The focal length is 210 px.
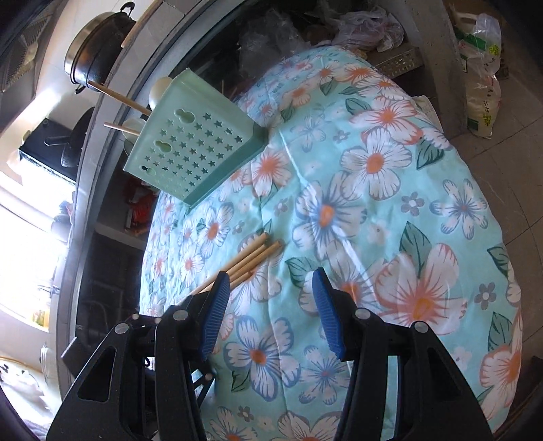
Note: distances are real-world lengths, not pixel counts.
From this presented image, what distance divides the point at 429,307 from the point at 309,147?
0.182 meters

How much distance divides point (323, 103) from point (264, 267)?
200 mm

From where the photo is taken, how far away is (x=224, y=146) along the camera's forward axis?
0.835 ft

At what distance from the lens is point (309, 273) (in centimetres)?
15.3

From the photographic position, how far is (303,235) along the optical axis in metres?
0.170

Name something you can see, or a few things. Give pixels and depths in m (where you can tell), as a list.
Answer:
- round table (424,204): 0.115 m
- black pot (92,41)

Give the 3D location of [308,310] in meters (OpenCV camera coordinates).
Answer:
(0.028, 0.063, 0.141)

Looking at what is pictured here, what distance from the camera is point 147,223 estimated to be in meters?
0.913

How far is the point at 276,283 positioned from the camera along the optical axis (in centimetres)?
16.7

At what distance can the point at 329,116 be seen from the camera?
0.663 feet

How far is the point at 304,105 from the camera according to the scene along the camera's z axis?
230 mm

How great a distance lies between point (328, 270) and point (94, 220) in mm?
1053

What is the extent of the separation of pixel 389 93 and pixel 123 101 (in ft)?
0.973

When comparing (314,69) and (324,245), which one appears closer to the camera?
(324,245)

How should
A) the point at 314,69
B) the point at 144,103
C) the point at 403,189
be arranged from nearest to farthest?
the point at 403,189, the point at 314,69, the point at 144,103

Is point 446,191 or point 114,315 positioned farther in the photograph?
point 114,315

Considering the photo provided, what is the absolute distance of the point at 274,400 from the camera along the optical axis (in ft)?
0.397

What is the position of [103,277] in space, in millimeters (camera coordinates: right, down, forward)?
(-1148, 370, 1075)
